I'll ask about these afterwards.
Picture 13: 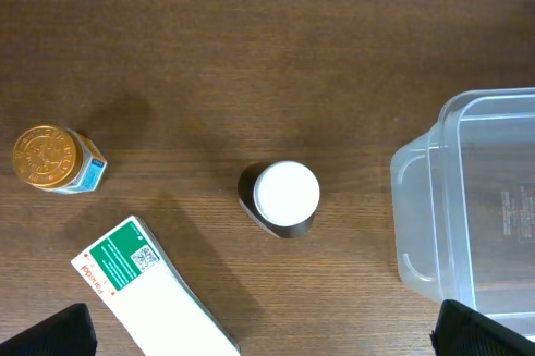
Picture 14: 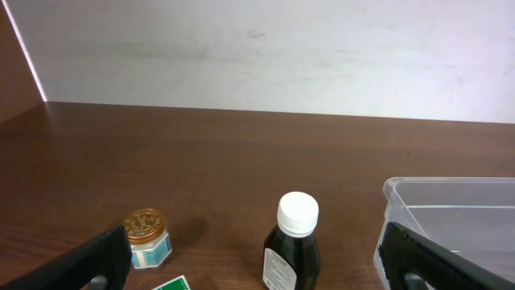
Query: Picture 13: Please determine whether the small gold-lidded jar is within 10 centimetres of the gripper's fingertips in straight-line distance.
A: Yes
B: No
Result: B
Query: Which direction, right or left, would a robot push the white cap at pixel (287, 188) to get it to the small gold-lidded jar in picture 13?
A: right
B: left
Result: B
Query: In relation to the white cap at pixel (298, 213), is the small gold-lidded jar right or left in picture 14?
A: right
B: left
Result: B
